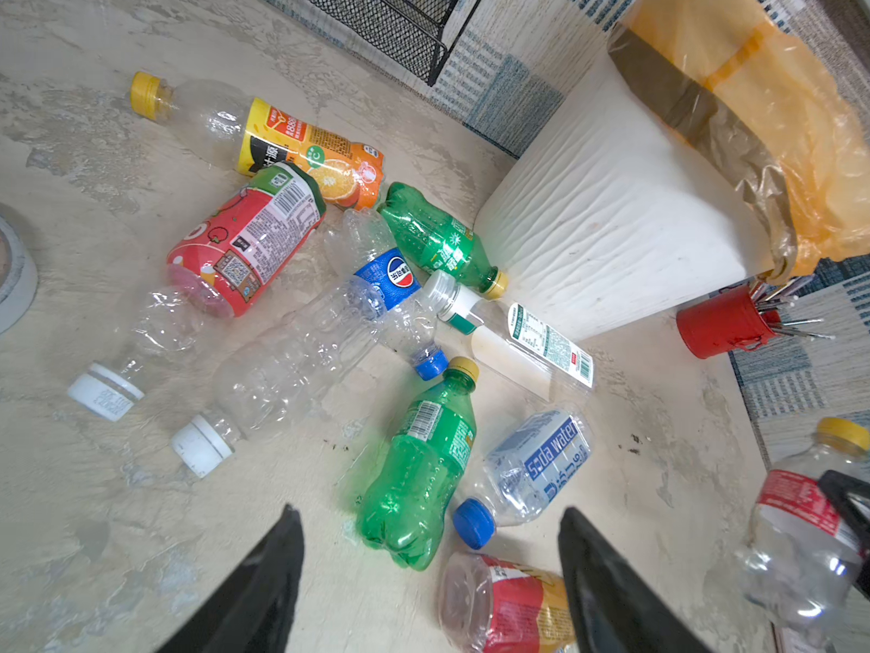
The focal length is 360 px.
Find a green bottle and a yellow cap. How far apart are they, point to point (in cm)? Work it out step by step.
Green bottle: at (405, 499), depth ≈ 25.4 cm
Yellow cap: at (144, 82), depth ≈ 28.4 cm
Gap in the image plane ≈ 35.5 cm
Depth gap = 28.4 − 25.4 = 3.0 cm
Straight-line distance = √(gap in the image plane² + depth gap²) = √(35.5² + 3.0²) = 35.6 cm
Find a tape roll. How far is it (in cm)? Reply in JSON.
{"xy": [14, 302], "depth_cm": 22.0}
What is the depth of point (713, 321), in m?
0.62
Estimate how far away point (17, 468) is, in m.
0.20
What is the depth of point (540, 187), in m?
0.37
